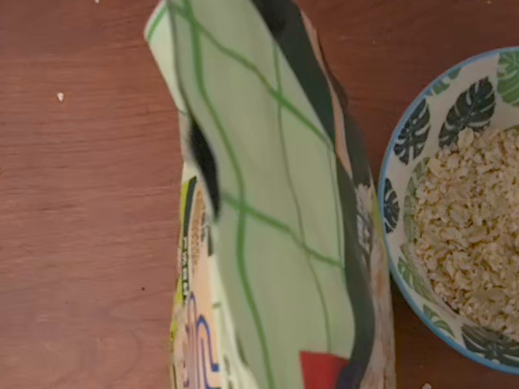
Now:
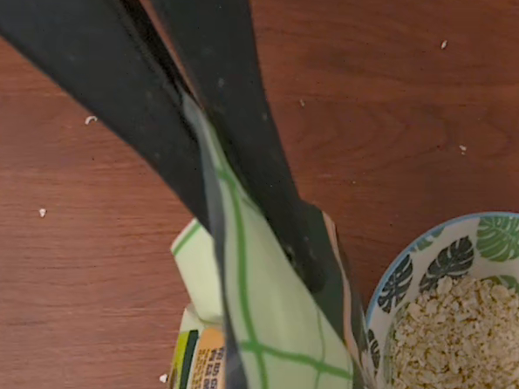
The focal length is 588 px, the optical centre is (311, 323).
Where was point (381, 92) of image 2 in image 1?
out of view
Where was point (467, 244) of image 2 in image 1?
[487, 88]
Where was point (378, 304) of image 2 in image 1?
[394, 153]
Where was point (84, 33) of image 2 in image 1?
out of view
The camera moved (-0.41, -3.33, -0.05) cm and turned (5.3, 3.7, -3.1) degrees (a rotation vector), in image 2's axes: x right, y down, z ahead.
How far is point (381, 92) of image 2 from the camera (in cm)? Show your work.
In image 1: out of view, so can't triangulate
Estimated depth ~ 31.4 cm
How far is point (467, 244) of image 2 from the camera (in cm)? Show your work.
In image 1: (487, 88)
Lens distortion: small, but non-square pixels can throw off triangulation
Estimated depth ~ 26.0 cm
